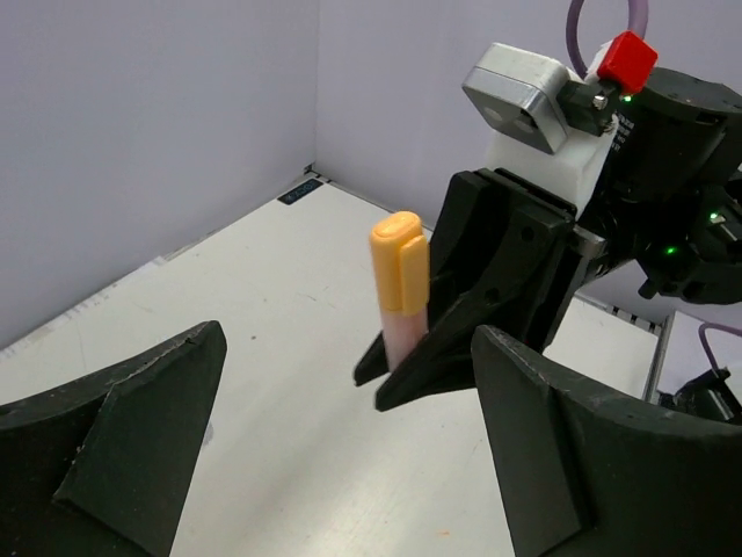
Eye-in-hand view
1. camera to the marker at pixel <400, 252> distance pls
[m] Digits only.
0.177
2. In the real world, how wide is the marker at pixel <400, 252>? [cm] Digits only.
2.3
